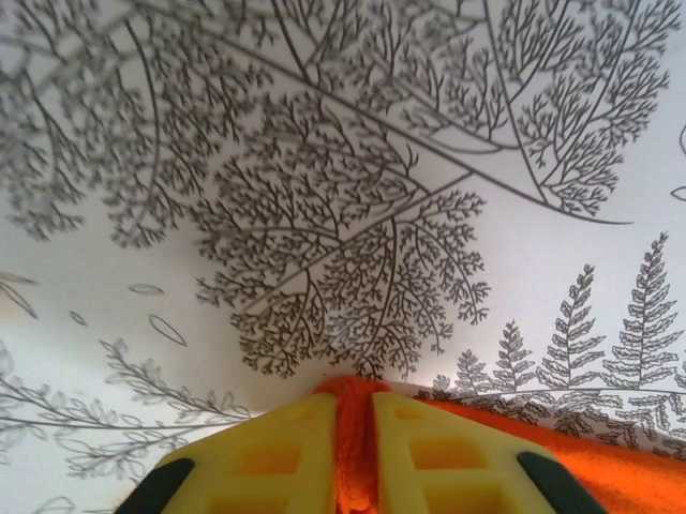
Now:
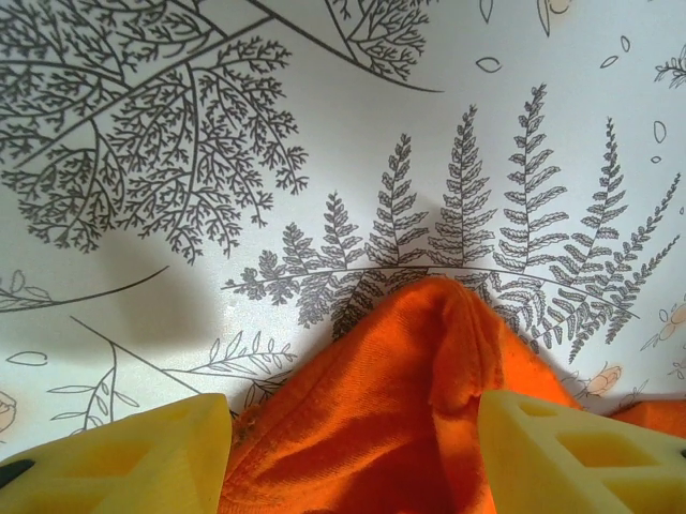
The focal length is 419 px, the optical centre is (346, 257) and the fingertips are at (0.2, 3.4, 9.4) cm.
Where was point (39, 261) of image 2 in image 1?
[246, 385]
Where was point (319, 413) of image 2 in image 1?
out of view
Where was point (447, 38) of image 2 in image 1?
[642, 173]
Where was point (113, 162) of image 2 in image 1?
[318, 303]
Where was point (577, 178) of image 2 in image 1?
out of view
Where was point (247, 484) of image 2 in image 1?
out of view
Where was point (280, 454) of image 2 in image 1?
out of view
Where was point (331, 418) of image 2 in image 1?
out of view
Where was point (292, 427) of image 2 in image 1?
out of view
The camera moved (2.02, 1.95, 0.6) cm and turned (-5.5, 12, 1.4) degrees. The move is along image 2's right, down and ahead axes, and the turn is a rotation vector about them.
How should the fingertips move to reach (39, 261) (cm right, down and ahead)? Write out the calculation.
In image 1: (246, 385)
Lens distortion: small
Without the rotation = (246, 385) rotated by (5.5, -12, -1.4) degrees = (154, 353)
Disparity in x = 154 − 39 = 115 px
Pixels from centre = 154 − 346 = -192 px
Depth = (focal length × move right − pixels from centre × move ahead) ÷ disparity = (419 × 2.02 − (-192) × 0.6) ÷ 115 = (846.38 − (-115.2)) ÷ 115 = 961.58 ÷ 115 = 8.4 cm
Right of the camera = (x − centre x) × depth ÷ focal length = (39 − 346) × 8.4 ÷ 419 = -6.2 cm
Down from the camera = (y − centre y) × depth ÷ focal length = (261 − 257) × 8.4 ÷ 419 = 0.1 cm
From the fingertips = (right, down, depth) − fingertips = (-6.2, 0.1, 8.4) − (0.2, 3.4, 9.4) = (-6.4, -3.3, -1.0) cm
Is that point where the fingertips would close? no
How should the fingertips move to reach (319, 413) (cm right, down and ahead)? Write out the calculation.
In image 1: out of view, so can't triangulate
Estimated depth ≈ 11.1 cm
Right of the camera = (x − centre x) × depth ÷ focal length = (319 − 346) × 11.1 ÷ 419 = -0.7 cm
Down from the camera = (y − centre y) × depth ÷ focal length = (413 − 257) × 11.1 ÷ 419 = 4.1 cm
From the fingertips = (right, down, depth) − fingertips = (-0.7, 4.1, 11.1) − (0.2, 3.4, 9.4) = (-0.9, 0.7, 1.7) cm
Is that point where the fingertips would close? maybe
